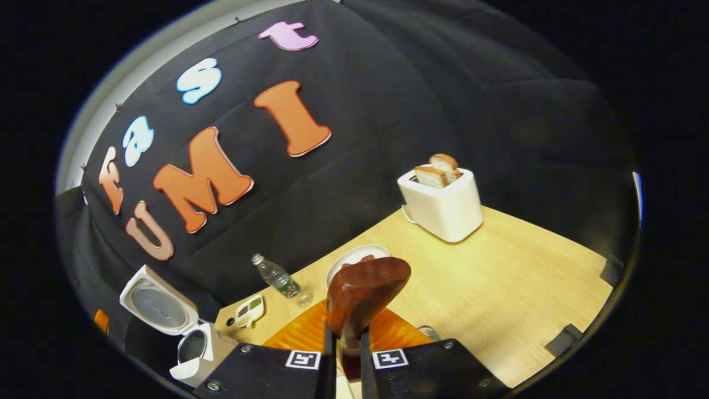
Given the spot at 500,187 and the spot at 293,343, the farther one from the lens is the spot at 500,187.
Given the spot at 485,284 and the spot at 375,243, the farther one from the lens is the spot at 375,243.
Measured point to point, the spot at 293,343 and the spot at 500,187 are 820 millimetres apart.
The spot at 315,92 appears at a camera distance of 563 millimetres.
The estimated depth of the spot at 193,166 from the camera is 506 millimetres.
